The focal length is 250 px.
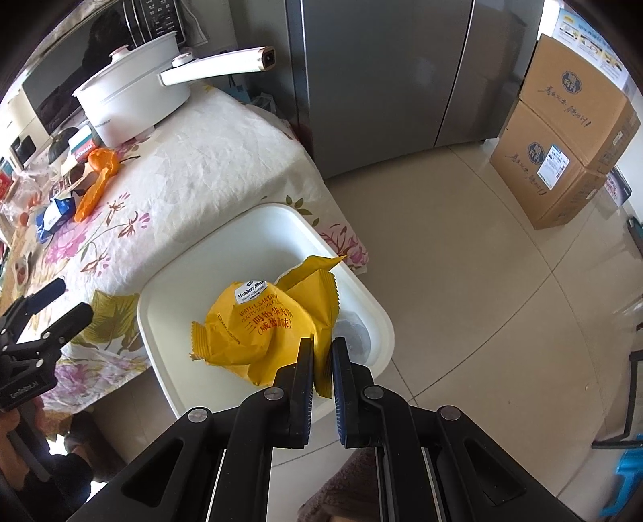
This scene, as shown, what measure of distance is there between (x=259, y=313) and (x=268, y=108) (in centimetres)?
59.7

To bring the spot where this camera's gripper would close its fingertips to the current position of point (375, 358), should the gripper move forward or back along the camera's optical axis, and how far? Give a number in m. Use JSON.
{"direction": "forward", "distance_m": 0.087}

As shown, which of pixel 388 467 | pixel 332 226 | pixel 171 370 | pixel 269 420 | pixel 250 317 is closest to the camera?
pixel 388 467

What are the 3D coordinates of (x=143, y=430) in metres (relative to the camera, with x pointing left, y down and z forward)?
(0.421, 0.346, 0.386)

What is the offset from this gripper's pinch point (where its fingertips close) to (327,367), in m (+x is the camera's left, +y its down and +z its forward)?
(-0.001, 0.002, -0.021)

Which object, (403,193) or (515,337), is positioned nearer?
(515,337)

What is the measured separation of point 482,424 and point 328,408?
0.44 m

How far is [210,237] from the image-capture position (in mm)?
242

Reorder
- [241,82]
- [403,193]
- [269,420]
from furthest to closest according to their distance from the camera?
[241,82]
[403,193]
[269,420]

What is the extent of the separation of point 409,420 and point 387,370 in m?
0.41

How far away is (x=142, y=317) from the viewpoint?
0.736ft

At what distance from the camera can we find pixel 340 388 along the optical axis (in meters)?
0.08

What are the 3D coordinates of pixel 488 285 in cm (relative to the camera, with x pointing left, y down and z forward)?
(-40.1, 0.7, 50.5)

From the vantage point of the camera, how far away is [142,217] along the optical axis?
21.8 cm

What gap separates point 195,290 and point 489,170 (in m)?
0.94

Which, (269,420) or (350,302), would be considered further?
(350,302)

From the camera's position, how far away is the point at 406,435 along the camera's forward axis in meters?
0.06

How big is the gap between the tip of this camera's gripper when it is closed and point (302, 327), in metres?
0.02

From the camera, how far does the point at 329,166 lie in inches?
20.80

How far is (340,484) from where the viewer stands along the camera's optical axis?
318 millimetres

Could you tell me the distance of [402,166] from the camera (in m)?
0.64

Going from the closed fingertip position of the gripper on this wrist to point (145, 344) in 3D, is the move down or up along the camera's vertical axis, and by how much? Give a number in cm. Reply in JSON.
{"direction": "down", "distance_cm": 3.1}

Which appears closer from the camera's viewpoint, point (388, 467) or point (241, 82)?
point (388, 467)

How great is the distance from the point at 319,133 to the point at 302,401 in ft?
1.62

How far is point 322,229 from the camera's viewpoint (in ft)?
1.05

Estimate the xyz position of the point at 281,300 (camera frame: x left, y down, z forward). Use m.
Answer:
(0.022, 0.010, 0.133)

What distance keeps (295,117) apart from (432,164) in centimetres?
44.5
